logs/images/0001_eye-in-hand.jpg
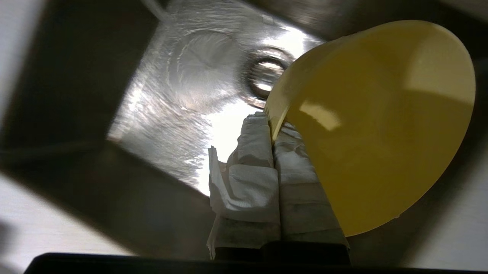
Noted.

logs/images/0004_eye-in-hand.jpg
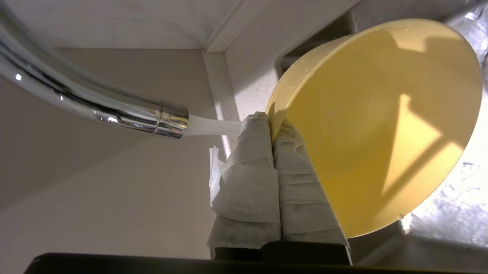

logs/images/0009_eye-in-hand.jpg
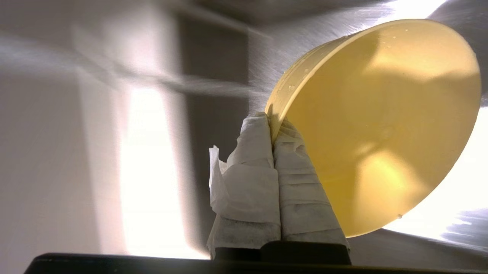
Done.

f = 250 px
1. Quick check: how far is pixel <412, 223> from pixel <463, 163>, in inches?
4.6 inches
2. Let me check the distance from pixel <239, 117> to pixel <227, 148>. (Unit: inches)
2.6 inches
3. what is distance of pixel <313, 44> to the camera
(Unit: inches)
16.9 inches
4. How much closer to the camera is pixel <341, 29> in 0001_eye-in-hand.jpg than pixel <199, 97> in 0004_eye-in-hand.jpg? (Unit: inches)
8.6 inches
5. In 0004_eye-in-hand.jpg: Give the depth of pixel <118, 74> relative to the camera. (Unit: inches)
20.8 inches
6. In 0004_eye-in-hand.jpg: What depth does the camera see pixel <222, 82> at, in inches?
25.6 inches
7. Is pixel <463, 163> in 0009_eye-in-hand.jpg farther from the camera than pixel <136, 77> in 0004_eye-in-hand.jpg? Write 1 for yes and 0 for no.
0
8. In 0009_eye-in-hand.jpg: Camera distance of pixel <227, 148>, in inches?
18.5 inches
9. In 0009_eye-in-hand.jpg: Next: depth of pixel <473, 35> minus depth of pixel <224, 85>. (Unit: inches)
-6.2 inches
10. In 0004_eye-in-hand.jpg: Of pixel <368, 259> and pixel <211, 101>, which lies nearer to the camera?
pixel <368, 259>
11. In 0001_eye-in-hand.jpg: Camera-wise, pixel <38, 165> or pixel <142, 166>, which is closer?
pixel <38, 165>
